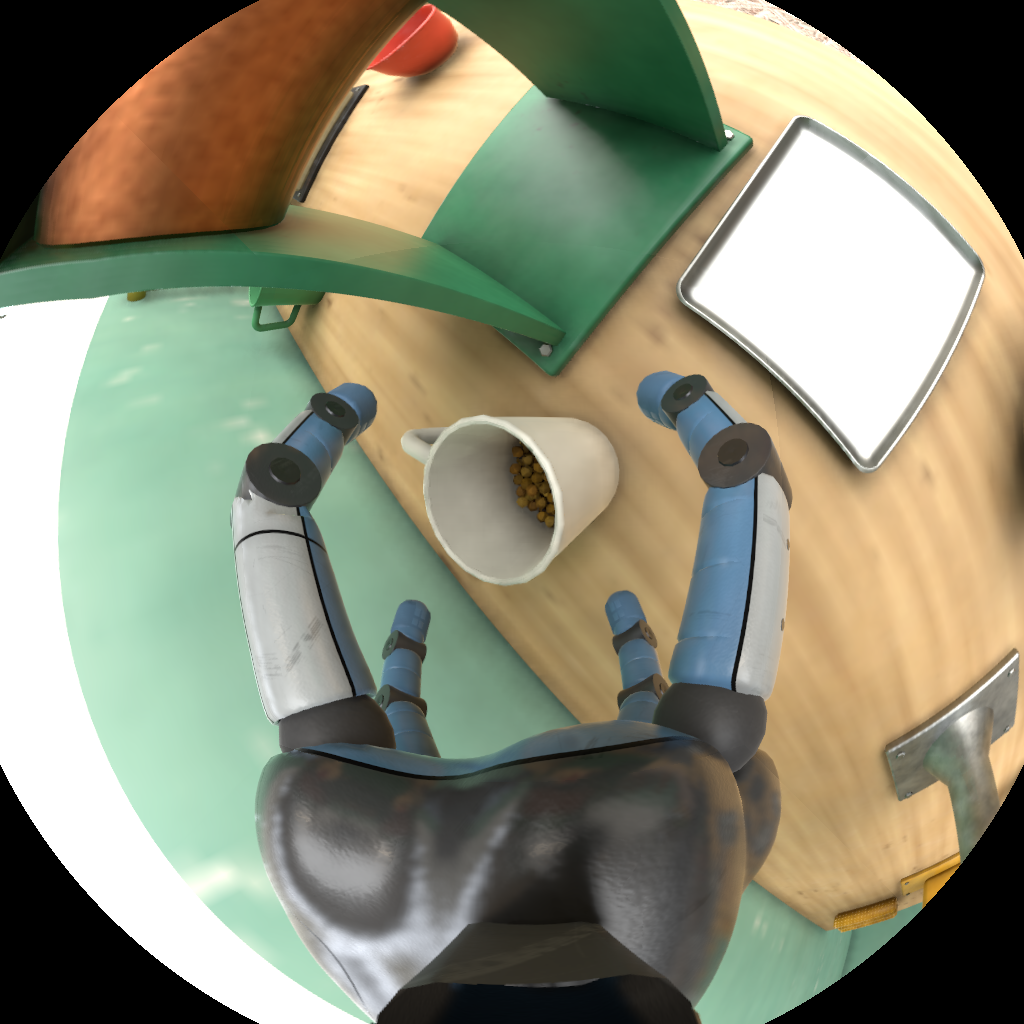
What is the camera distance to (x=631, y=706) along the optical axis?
4.18 inches

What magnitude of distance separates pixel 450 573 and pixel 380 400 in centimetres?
20.3

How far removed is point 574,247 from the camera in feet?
0.59

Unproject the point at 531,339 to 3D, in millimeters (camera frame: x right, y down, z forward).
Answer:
(14, -120, 218)

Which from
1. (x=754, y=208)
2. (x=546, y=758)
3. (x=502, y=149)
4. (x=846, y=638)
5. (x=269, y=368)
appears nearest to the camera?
(x=546, y=758)

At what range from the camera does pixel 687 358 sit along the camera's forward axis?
176 mm

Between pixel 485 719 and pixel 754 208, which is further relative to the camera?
pixel 485 719

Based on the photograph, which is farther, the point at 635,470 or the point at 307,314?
the point at 307,314

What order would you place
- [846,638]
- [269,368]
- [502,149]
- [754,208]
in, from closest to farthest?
[754,208]
[846,638]
[502,149]
[269,368]

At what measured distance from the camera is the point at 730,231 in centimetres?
12.7

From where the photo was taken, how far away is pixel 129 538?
6.35 inches

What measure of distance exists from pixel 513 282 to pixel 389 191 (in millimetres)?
255

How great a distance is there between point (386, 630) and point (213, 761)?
0.617 feet

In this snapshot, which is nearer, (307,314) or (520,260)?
(520,260)

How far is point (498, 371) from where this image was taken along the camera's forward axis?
0.25 metres

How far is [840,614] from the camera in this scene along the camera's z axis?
150mm

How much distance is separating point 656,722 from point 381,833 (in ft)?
0.13

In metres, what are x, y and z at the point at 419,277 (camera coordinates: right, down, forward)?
(-0.037, -0.094, 0.113)

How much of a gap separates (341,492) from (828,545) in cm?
42.6

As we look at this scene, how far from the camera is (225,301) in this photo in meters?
0.40

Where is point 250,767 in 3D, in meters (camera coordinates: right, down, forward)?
(-0.178, 0.174, 0.139)

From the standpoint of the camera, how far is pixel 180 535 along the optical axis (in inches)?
7.85

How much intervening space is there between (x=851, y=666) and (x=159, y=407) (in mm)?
707
